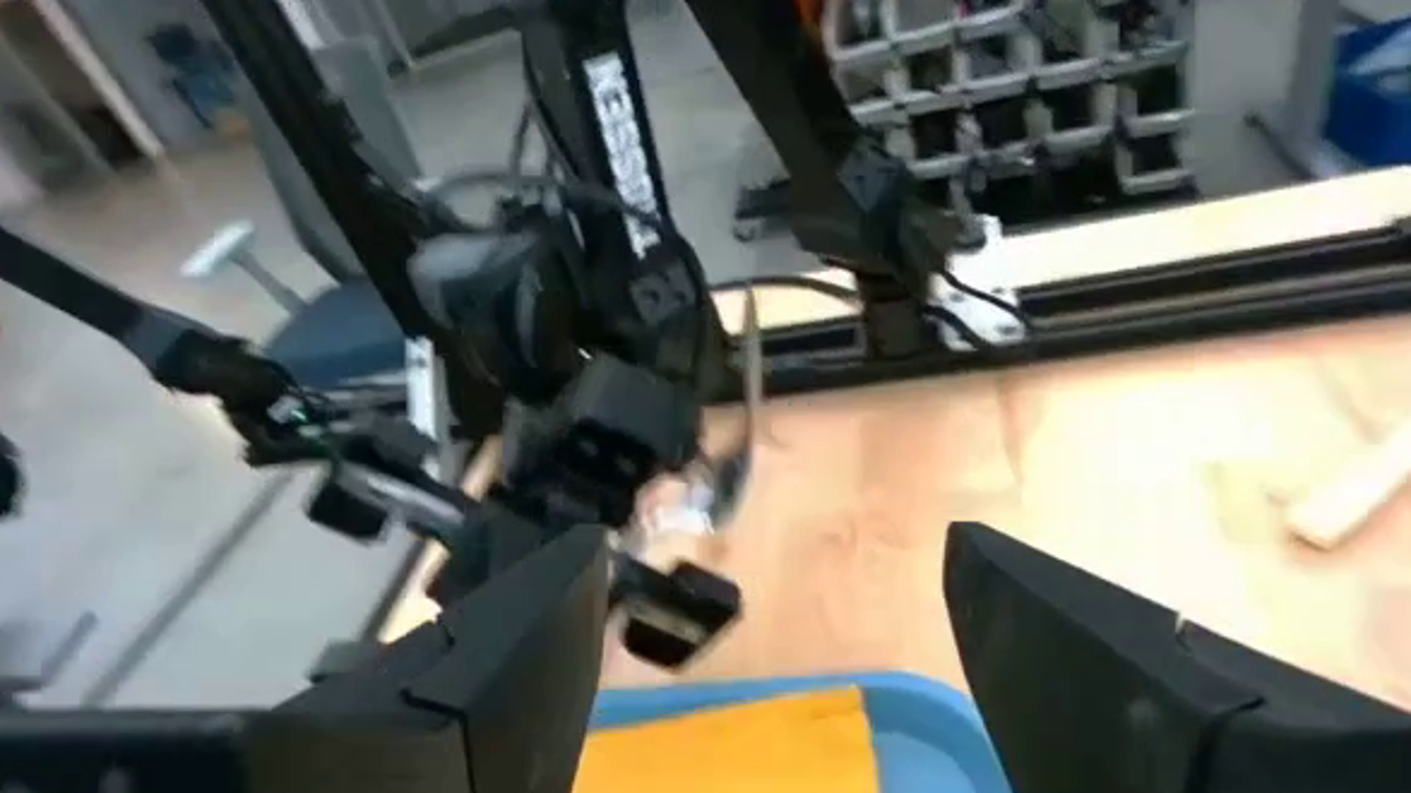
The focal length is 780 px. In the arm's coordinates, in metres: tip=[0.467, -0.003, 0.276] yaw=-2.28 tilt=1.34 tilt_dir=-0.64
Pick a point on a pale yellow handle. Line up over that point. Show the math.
Pale yellow handle: pixel (1349, 498)
Spot straight below the gripper: below the image
Gap right in the image ≈ 0.250 m
Gap up in the image ≈ 0.217 m
Image right, in the arm's axes = (cos(yaw), sin(yaw)) = (cos(-2.28), sin(-2.28)) = (-0.651, -0.759)
Image up, in the arm's axes = (-sin(yaw), cos(yaw)) = (0.759, -0.651)
Move = gap right * image right + gap up * image up = 0.250 * (-0.651, -0.759) + 0.217 * (0.759, -0.651) = (0.002, -0.331) m
New position = tip + move = (0.467, -0.003) + (0.002, -0.331) = (0.469, -0.334) m
Distance to move = sqrt(0.002^2 + (-0.331)^2) = 0.331 m
Lined up before the move (within 0.02 m)? 0.331 >= 0.02, so no
